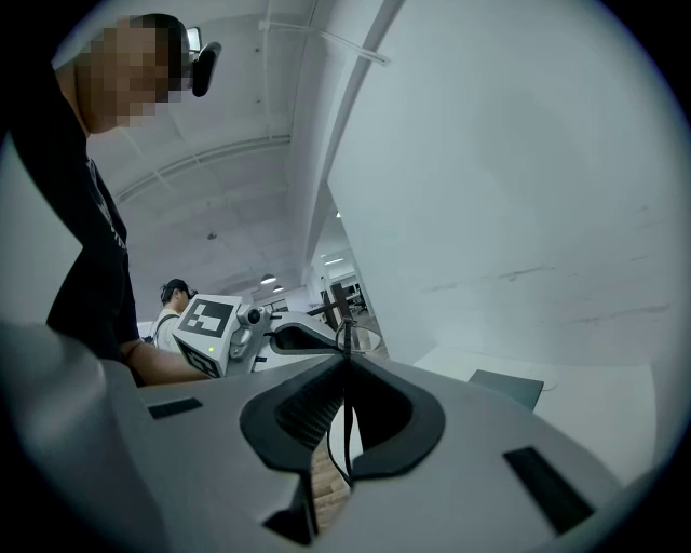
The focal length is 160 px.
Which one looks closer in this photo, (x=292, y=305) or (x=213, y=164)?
(x=213, y=164)

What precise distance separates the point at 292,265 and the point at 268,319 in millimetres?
5377

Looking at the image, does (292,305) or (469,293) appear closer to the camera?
(469,293)

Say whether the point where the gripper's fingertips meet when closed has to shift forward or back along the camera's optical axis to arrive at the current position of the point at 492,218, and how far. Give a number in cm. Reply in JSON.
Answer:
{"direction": "forward", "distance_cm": 24.5}

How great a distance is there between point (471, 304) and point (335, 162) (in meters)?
1.239

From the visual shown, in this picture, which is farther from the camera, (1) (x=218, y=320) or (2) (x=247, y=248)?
(2) (x=247, y=248)

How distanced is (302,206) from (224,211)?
2.087m

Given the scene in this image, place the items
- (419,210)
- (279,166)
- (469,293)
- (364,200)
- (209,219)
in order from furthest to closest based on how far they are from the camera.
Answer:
(209,219) → (279,166) → (364,200) → (419,210) → (469,293)

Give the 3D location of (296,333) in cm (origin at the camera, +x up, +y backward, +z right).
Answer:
(-8.0, -20.7, -6.9)

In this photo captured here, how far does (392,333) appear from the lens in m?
1.089

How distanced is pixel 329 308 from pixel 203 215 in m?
3.265

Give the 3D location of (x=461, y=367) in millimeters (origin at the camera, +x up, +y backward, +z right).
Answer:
(-340, -470, 413)

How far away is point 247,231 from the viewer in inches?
156.10

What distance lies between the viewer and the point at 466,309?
1.679ft

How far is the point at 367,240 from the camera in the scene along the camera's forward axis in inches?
40.76

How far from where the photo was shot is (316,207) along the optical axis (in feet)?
5.758

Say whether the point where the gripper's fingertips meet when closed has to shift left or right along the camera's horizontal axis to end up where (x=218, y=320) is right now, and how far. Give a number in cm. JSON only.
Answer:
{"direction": "left", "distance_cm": 14.3}

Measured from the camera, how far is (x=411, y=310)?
32.46 inches

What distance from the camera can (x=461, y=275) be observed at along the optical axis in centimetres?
50.4

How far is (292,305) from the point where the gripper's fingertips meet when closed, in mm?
5523

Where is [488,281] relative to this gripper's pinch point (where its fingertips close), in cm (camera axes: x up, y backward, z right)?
(2.9, -30.6, 44.5)

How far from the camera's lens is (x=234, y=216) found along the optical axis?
3.227 m

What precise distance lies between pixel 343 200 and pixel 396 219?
590mm

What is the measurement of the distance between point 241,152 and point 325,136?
1.639 m

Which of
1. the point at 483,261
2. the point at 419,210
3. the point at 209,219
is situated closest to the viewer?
the point at 483,261

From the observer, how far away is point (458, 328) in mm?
565

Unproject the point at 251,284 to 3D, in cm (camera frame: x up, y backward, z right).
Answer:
(-37.1, -509.8, -330.0)
